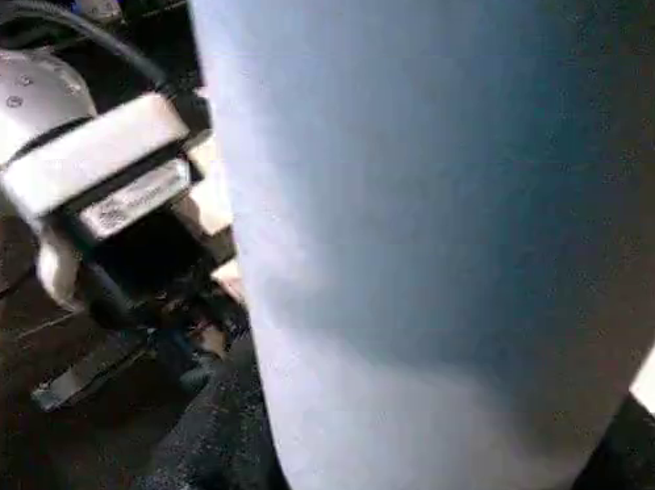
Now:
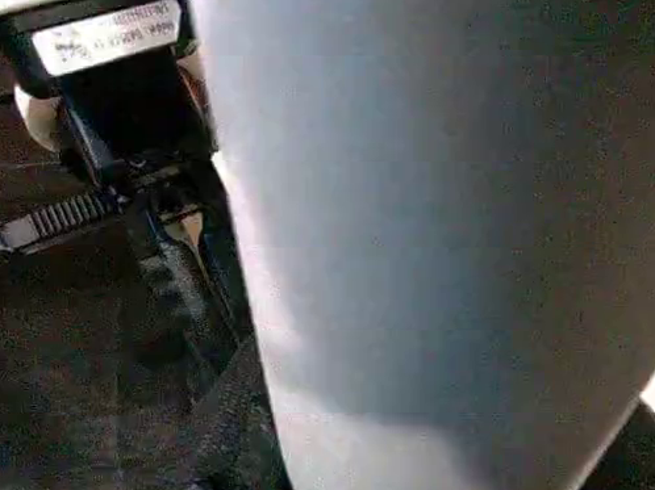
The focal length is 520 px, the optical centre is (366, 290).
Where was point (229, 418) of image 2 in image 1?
on the gripper
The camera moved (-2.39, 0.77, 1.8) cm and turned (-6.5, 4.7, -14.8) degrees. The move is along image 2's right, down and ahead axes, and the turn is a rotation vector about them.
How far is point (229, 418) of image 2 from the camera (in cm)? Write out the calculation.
Match in image 1: it moves with the camera, so can't triangulate
Depth by eye ≈ 7.9 cm
